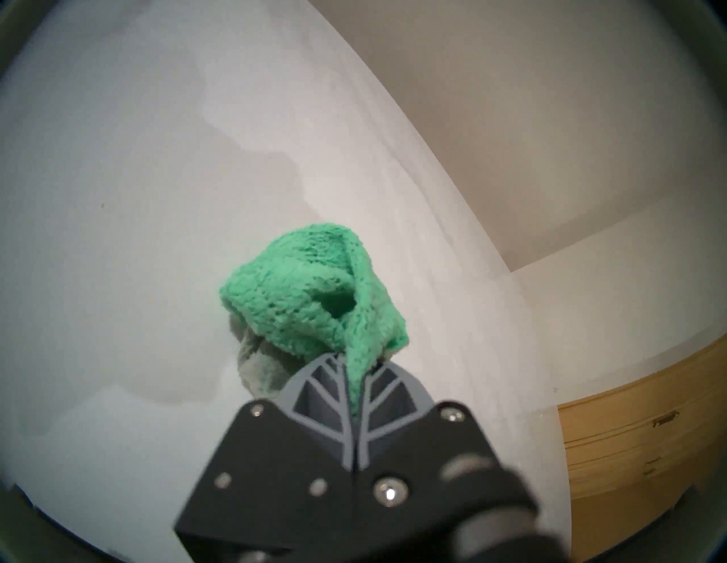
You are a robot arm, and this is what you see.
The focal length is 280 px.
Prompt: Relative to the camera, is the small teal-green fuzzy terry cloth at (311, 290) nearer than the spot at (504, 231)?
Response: Yes.

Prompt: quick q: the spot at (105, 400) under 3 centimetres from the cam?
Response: No.

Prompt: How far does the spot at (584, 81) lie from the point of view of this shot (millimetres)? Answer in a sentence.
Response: The camera sees the spot at (584, 81) at a depth of 620 millimetres.

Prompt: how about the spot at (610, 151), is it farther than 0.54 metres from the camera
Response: Yes.

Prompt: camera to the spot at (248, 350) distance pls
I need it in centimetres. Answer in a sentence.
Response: The distance between the lens and the spot at (248, 350) is 11 centimetres.

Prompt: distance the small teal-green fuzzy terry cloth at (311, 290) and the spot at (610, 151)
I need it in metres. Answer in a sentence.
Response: From the small teal-green fuzzy terry cloth at (311, 290) to the spot at (610, 151) it is 1.11 metres.

